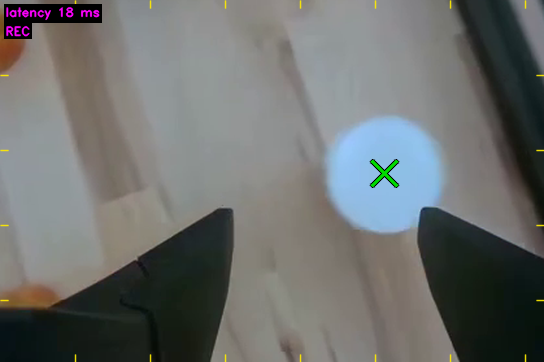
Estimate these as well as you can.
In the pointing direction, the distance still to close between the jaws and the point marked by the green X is 5.3 centimetres.
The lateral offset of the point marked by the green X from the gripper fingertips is 2.6 centimetres right.
